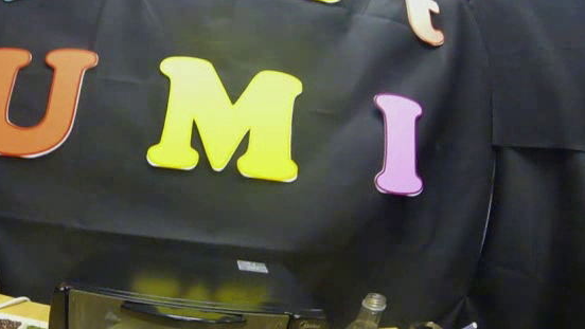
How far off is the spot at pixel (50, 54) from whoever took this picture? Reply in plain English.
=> Approximately 60 centimetres.
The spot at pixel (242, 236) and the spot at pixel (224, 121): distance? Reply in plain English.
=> It comes to 30 centimetres.
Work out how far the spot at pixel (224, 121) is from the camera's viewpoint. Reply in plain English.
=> Approximately 75 centimetres.
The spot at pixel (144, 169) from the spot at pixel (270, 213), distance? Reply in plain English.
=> Estimated: 30 centimetres.
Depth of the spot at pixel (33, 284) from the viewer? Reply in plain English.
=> 54 centimetres or so.
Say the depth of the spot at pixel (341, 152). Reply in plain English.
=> I'd say 84 centimetres.
